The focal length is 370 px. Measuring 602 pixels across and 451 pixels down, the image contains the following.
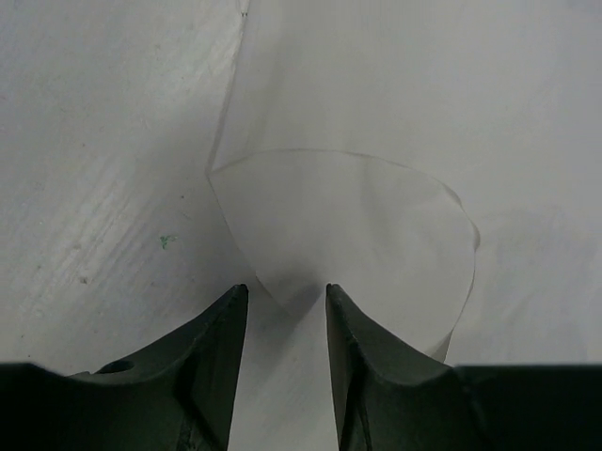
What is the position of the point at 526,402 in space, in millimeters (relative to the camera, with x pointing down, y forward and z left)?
(15, 32, -19)

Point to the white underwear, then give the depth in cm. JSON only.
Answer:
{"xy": [348, 235], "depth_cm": 15.5}

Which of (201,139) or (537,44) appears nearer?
(201,139)

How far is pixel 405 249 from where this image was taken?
16.3 centimetres

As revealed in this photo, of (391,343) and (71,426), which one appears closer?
(71,426)

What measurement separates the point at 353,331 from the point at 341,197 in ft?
0.223

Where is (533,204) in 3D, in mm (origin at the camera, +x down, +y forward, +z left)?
(-12, 175, -109)

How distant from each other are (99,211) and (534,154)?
0.185 m

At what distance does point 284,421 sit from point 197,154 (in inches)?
4.98

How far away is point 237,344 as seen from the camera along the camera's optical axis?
0.402ft

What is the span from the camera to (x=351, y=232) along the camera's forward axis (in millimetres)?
155

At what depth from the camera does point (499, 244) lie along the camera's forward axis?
176mm

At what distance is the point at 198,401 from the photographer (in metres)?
0.076

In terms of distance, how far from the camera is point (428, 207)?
16.1cm

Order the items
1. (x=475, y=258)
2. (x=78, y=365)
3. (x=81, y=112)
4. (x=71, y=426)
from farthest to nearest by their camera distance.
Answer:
1. (x=475, y=258)
2. (x=78, y=365)
3. (x=81, y=112)
4. (x=71, y=426)

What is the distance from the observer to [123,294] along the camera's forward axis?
0.139m

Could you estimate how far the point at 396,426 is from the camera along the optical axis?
2.04 inches

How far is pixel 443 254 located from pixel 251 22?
0.125 metres
